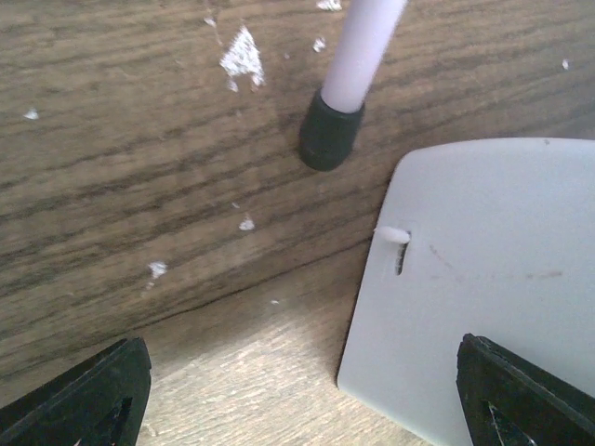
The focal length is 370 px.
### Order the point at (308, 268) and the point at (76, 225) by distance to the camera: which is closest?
the point at (76, 225)

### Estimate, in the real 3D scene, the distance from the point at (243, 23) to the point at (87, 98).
approx. 5.7 cm

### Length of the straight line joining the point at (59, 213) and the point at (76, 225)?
approx. 0.6 cm

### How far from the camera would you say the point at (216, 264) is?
approx. 12.5 cm

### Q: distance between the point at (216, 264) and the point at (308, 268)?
approx. 3.5 cm

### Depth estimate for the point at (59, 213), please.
approx. 10.7 cm

